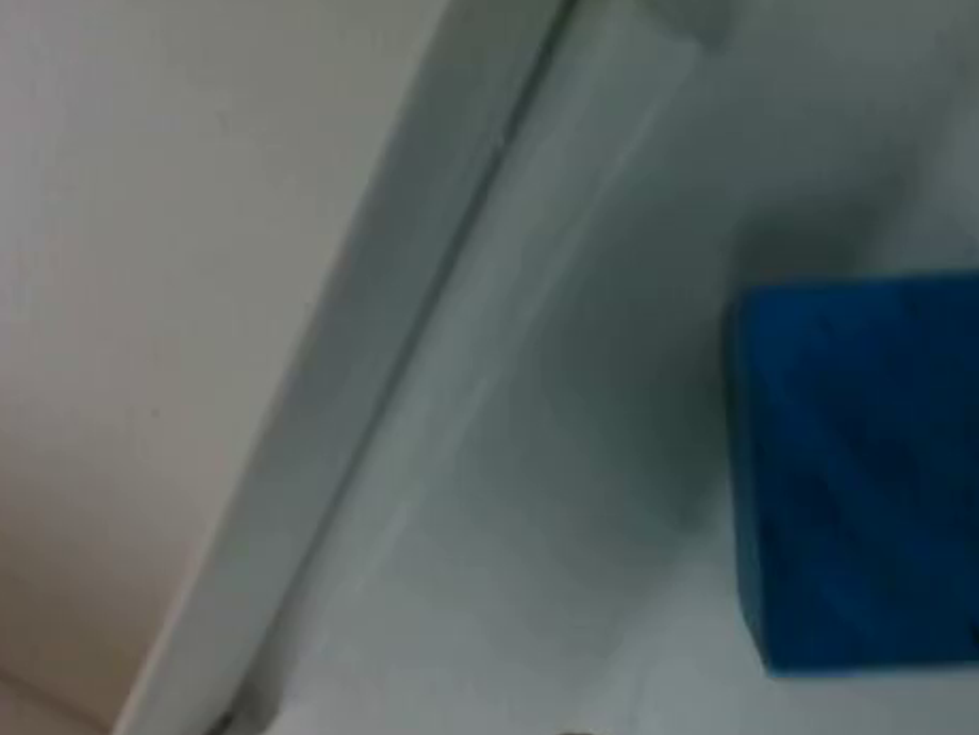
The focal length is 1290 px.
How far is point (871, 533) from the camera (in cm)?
16.7
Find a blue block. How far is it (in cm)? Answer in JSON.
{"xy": [935, 427], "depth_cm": 16.6}
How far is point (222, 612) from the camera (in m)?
0.165
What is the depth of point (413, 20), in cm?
21.3
